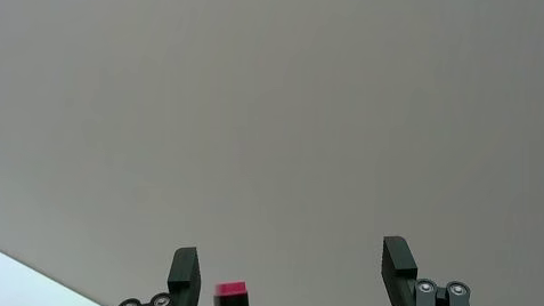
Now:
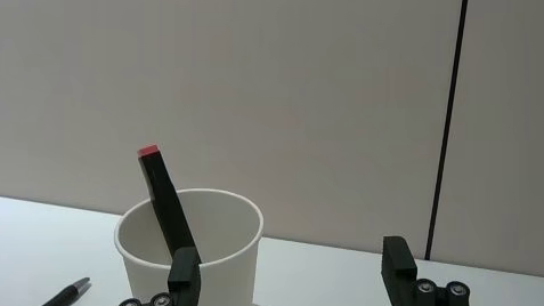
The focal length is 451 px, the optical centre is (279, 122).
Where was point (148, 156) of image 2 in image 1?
[234, 298]
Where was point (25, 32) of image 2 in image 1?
[129, 95]
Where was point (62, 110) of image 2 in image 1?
[140, 190]
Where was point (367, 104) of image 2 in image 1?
out of view
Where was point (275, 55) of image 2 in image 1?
[424, 185]
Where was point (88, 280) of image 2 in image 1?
out of view
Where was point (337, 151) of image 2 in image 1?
out of view
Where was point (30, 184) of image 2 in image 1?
[79, 267]
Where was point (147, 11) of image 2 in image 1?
[270, 98]
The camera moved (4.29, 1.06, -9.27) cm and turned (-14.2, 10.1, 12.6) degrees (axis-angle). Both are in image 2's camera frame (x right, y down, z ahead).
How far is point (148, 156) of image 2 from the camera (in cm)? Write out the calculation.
Match in image 1: (234, 298)
Lens distortion: small
With the camera's turn undone = (234, 298) rotated by (14.2, -10.1, -12.6) degrees = (184, 195)
Parallax in y = 195 − 156 = 39 px
Pixels from centre = 195 − 122 = 73 px
Depth = (focal length × move down − pixels from centre × move ahead) ÷ parallax = (451 × 1.06 − 73 × (-9.27)) ÷ 39 = (478.06 − (-676.71)) ÷ 39 = 1154.77 ÷ 39 = 29.6 cm
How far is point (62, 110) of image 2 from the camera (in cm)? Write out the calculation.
Match in image 1: (140, 190)
Lens distortion: small
With the camera's turn undone = (140, 190) rotated by (14.2, -10.1, -12.6) degrees = (57, 118)
Parallax in y = 118 − 110 = 8 px, too small to triangulate
Depth by eye ≈ 46.2 cm
